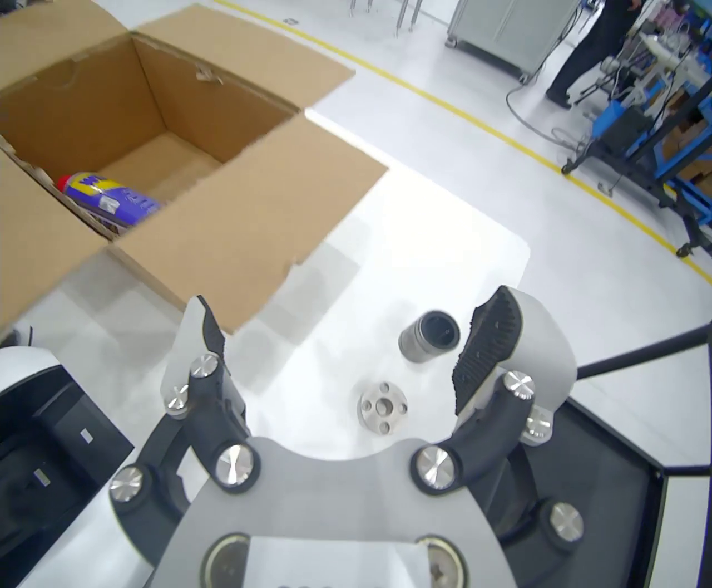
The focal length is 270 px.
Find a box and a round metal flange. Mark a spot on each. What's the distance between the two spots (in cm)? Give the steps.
Box: at (186, 109), depth ≈ 39.1 cm
Round metal flange: at (381, 405), depth ≈ 31.5 cm
Offset across the image ≈ 50.1 cm
Depth offset = 39.1 - 31.5 = 7.6 cm
Distance = √(offset across the image² + depth offset²) = √(50.1² + 7.6²) = 50.7 cm
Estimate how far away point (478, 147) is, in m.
1.763
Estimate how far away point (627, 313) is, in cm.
129.2
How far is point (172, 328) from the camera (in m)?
0.329
